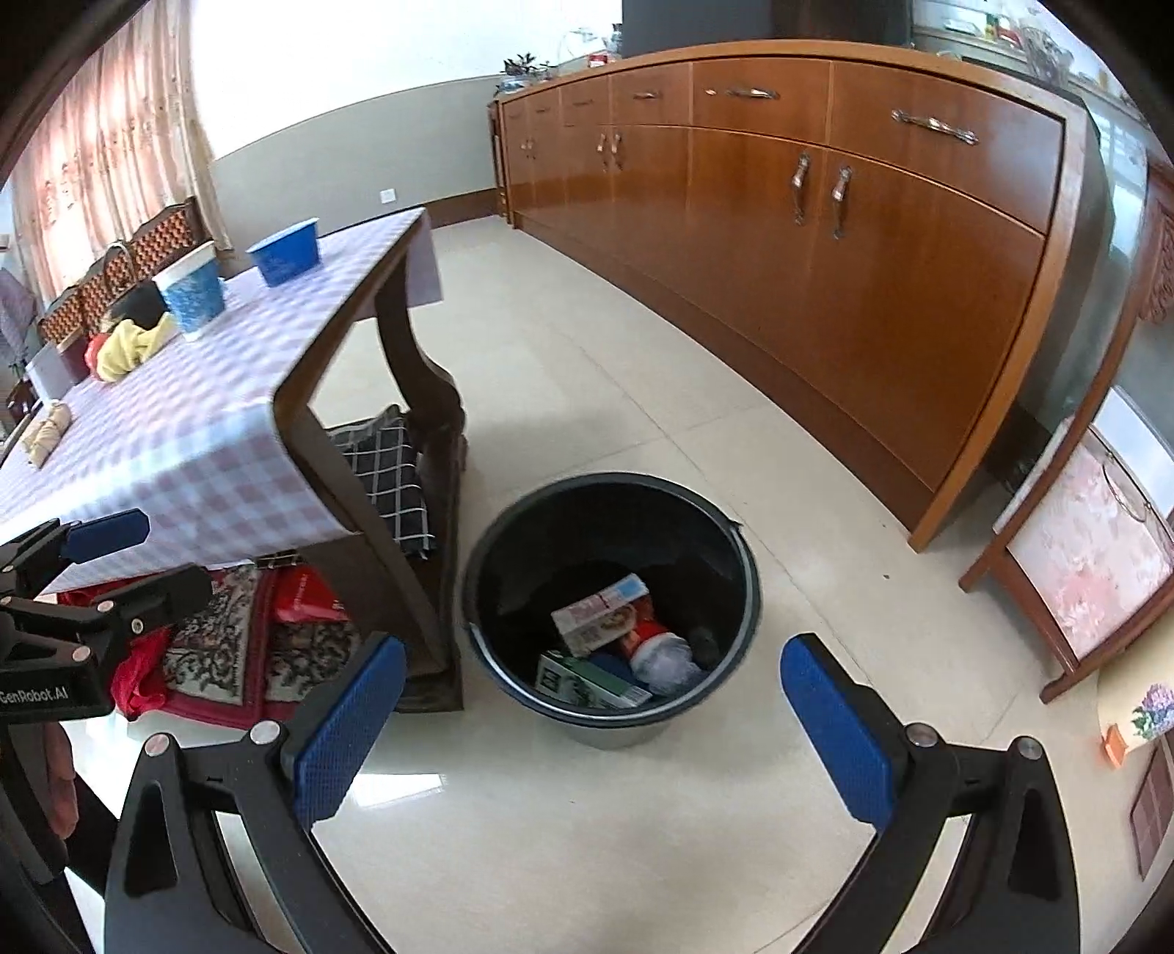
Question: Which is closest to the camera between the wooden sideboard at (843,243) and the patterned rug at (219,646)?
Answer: The patterned rug.

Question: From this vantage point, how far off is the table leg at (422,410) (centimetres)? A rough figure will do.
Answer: 71 centimetres.

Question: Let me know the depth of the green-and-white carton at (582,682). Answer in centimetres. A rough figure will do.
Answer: 47 centimetres.

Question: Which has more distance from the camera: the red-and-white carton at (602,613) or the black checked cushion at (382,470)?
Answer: The black checked cushion.

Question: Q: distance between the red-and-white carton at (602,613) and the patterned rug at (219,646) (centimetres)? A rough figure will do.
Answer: 53 centimetres.

